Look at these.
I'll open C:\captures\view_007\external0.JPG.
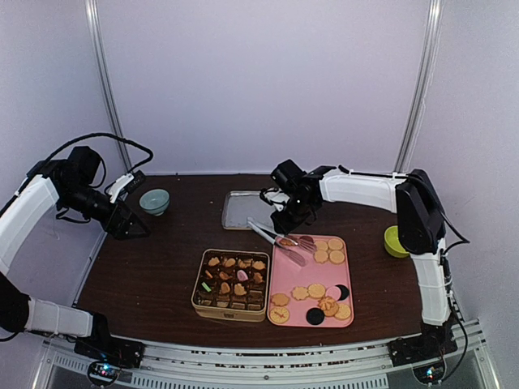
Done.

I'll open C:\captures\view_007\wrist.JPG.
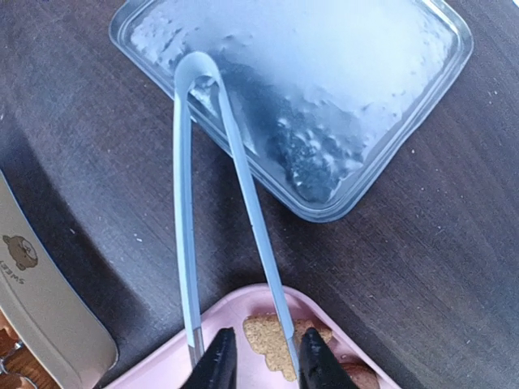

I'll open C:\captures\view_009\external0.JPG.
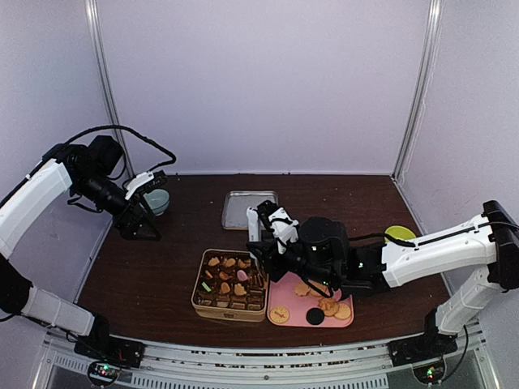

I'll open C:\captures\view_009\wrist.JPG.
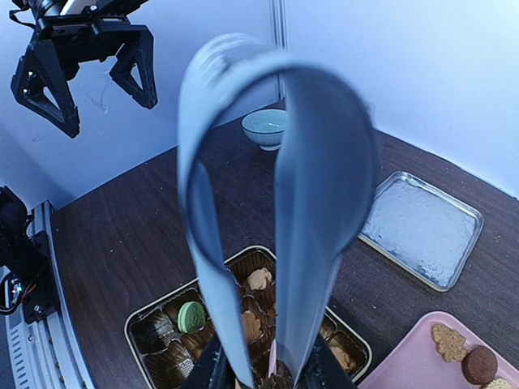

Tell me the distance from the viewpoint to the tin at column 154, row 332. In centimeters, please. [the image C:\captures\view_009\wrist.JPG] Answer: approx. 24.9 centimetres
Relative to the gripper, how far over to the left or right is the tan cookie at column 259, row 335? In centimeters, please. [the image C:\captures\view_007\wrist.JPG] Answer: left 0.4 centimetres
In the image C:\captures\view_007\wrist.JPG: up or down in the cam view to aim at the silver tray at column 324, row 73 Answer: up
